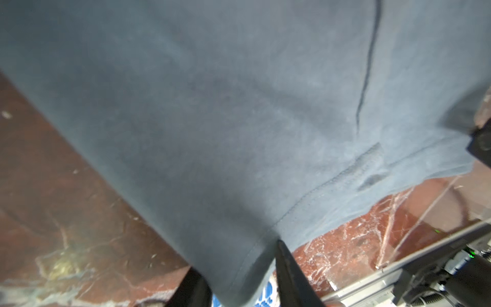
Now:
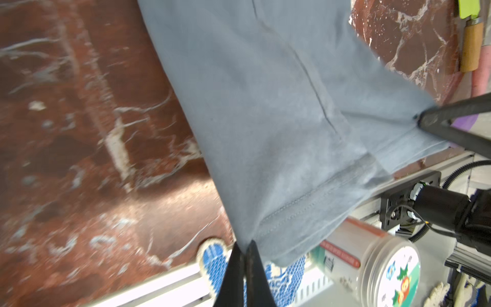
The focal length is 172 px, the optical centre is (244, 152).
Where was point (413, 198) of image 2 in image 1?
[450, 271]
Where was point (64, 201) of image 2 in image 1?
out of view
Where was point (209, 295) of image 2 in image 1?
out of view
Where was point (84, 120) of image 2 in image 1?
out of view
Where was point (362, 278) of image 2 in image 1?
out of view
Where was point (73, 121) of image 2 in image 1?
out of view
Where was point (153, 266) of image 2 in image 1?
out of view
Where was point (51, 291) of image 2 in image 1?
out of view
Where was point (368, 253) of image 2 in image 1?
out of view
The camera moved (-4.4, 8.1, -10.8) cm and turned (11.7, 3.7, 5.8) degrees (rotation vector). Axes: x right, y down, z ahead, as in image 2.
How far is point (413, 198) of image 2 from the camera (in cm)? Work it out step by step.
In image 1: (450, 271)
Lens distortion: small, but non-square pixels can throw off triangulation
Estimated depth: about 31.7 cm
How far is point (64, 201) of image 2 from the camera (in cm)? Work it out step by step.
In image 1: out of view, so can't triangulate
Estimated depth: about 12.7 cm
